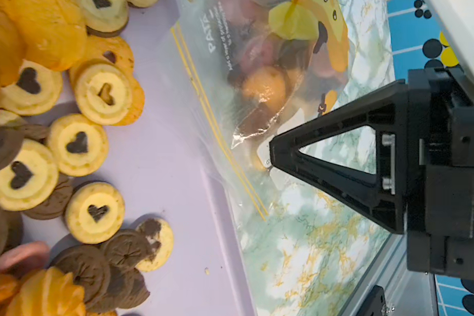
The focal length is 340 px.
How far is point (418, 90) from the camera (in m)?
0.15
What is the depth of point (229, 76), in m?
0.26
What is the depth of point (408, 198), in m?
0.15
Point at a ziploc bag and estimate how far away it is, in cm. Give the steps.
Location: (260, 35)
Edge pixels: (191, 84), (347, 36)
Size in the image = √((347 − 191)² + (84 − 36)²) = 163 px
Real size ≈ 13.0 cm
Distance from the camera = focal length × real size ÷ size in the image = 340 × 13.0 ÷ 163 = 27.1 cm
